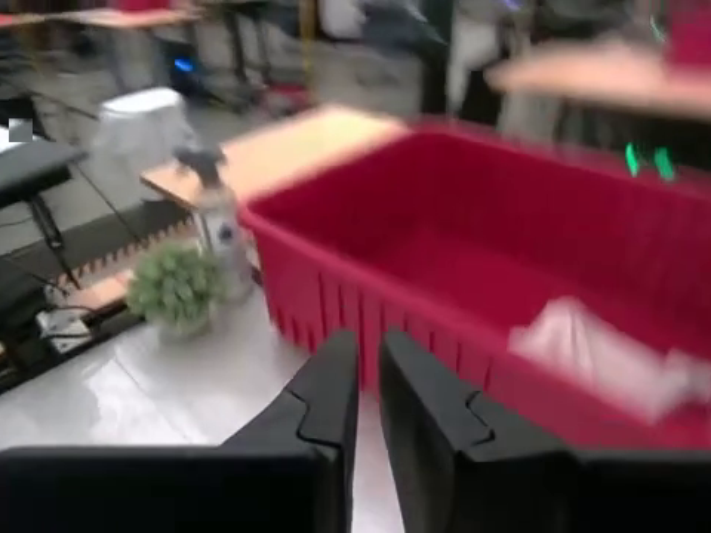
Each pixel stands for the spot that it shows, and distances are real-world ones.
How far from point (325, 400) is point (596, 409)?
377 millimetres

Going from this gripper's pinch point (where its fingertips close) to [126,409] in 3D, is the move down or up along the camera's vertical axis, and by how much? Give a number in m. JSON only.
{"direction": "down", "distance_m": 0.173}

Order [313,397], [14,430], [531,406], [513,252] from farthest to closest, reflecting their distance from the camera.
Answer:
[513,252]
[14,430]
[531,406]
[313,397]

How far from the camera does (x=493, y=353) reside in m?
0.42

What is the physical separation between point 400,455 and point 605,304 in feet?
2.35

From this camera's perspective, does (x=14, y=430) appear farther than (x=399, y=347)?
Yes

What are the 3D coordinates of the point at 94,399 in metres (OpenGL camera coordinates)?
(-0.363, -0.184, -0.632)

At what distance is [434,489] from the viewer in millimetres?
72

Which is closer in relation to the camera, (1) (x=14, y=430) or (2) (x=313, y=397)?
(2) (x=313, y=397)

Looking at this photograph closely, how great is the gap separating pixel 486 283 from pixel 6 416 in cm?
72.1

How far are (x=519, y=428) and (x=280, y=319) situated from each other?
63.6cm

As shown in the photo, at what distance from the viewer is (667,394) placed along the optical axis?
0.54 metres

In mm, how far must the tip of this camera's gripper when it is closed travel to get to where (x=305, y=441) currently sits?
52

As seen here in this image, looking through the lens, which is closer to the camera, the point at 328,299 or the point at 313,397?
the point at 313,397

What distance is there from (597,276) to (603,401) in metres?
0.42

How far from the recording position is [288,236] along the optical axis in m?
0.56

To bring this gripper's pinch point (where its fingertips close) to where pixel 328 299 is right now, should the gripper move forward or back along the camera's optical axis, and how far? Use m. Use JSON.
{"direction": "forward", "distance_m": 0.458}

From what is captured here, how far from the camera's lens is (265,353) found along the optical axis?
2.266 feet

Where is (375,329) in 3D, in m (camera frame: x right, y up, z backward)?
(0.021, -0.070, -0.531)

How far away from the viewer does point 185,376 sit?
66.0 cm

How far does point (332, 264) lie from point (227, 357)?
0.27 metres

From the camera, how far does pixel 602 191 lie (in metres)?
0.69

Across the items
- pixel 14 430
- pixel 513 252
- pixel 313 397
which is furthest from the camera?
pixel 513 252

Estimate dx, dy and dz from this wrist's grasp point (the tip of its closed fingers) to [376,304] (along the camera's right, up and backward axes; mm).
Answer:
(19, -21, -398)

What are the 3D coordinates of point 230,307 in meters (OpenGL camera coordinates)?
(-0.209, -0.068, -0.781)

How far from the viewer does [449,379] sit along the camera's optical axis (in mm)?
79

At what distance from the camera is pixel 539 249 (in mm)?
795
